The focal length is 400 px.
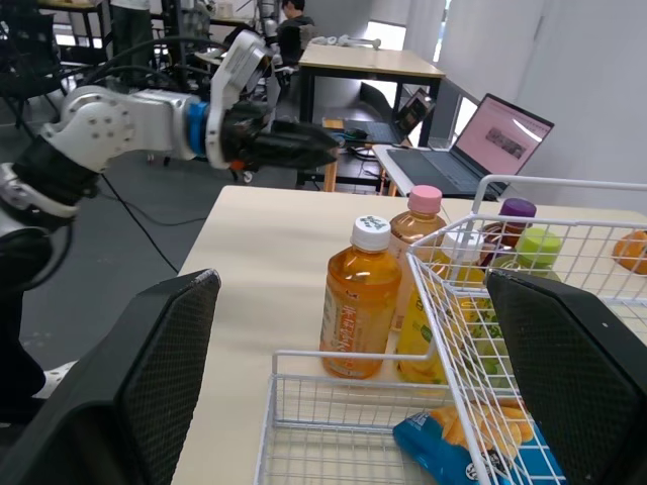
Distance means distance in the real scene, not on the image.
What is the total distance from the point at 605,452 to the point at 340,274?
280mm

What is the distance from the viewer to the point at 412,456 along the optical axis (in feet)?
0.997

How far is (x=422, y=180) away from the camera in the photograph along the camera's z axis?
1.012m

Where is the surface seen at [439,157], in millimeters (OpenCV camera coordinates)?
(344, -268, 1157)

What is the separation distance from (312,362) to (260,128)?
0.239m

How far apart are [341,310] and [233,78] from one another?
22.9 cm

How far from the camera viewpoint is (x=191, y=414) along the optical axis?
0.080 m

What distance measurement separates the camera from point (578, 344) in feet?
0.222

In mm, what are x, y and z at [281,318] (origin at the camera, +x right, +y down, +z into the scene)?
(-48, 82, 454)

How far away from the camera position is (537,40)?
1141mm

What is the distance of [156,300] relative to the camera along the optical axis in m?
0.074

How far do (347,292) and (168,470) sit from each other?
0.889 ft

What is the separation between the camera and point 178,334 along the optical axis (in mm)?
73

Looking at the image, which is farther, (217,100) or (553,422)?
(217,100)

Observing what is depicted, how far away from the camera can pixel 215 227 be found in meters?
0.612

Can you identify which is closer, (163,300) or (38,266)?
(163,300)

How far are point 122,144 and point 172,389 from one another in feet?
1.176

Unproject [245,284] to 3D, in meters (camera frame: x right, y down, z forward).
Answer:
(-0.098, 0.047, 0.500)

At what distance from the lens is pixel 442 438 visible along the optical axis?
0.944 ft

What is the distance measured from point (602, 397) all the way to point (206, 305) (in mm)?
79

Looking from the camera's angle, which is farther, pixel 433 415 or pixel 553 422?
pixel 433 415
